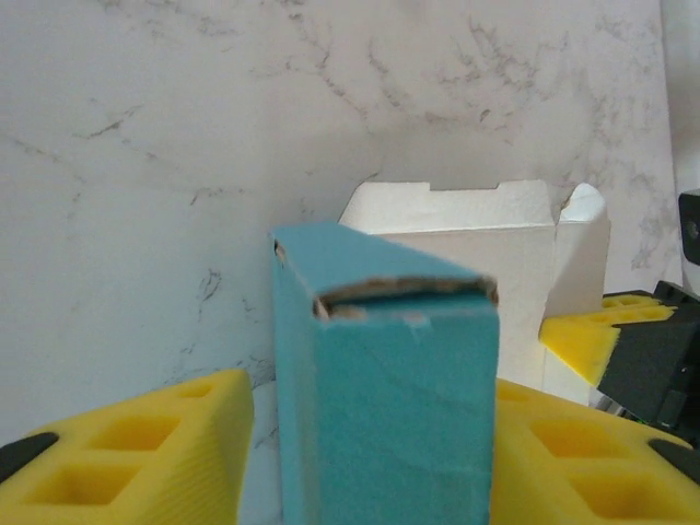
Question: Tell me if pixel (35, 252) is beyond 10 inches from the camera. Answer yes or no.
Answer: no

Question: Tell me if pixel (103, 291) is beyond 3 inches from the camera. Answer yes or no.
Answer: yes

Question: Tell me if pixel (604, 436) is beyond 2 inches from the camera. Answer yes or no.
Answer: yes

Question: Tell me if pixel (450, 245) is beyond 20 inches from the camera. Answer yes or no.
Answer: no

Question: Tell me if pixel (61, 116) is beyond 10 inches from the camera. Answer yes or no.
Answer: no

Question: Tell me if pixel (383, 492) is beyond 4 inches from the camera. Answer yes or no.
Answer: no

